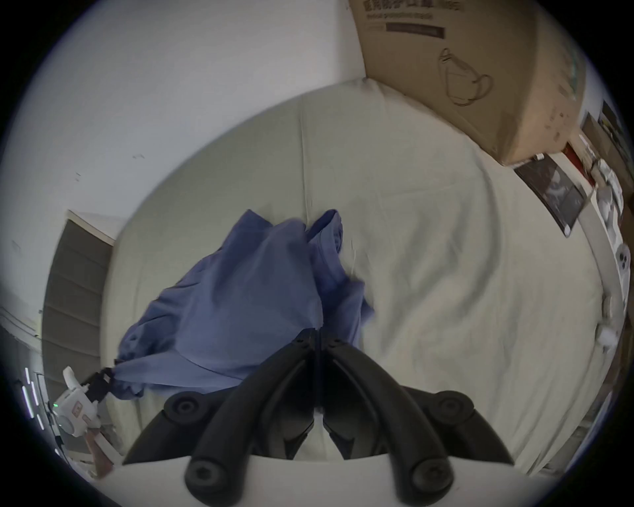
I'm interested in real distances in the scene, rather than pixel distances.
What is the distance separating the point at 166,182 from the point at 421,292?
33.64 inches

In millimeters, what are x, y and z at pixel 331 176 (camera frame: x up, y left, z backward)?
(122, -23, -280)

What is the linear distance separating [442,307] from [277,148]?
413mm

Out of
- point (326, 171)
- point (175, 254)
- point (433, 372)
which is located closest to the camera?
point (433, 372)

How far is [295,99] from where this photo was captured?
496 millimetres

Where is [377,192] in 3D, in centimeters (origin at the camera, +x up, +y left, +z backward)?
(8.6, -8.4, -24.4)

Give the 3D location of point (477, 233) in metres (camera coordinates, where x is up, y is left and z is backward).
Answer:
(0.026, -0.203, -0.180)

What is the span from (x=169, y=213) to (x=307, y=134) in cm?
42.9

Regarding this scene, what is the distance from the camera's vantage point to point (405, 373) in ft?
0.487

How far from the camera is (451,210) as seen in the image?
7.94 inches

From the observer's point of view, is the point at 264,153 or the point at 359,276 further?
the point at 264,153

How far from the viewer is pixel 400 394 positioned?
0.049 m

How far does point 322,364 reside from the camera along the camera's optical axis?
0.086 m

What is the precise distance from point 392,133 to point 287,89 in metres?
0.459

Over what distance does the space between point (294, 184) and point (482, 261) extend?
0.966 feet

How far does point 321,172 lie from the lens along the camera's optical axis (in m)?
0.290

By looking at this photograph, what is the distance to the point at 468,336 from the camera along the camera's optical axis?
142mm

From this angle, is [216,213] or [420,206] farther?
[216,213]

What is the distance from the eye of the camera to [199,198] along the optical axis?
382 millimetres

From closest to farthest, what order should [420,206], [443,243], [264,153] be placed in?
[443,243] → [420,206] → [264,153]

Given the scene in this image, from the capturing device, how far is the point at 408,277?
188mm

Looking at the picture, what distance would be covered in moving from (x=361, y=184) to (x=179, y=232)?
40.0 centimetres
